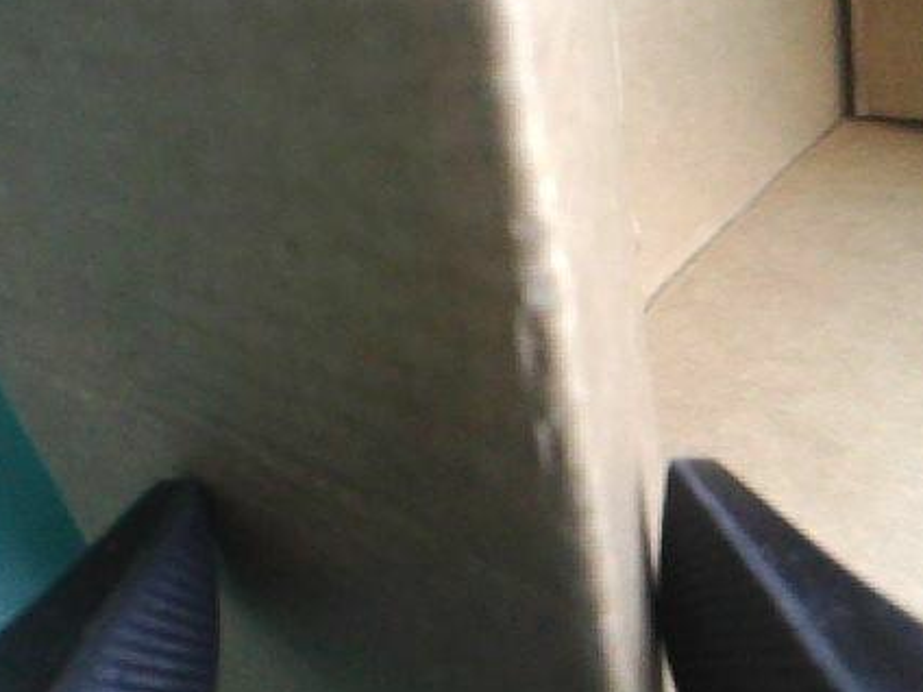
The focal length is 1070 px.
Relative to the jaws, the side-to-side position of the box seen at 284,125 is 1.2 cm left.
In the camera picture, the vertical way to aim at the box seen at 284,125 is up.
The depth of the box seen at 284,125 is 7.6 cm.
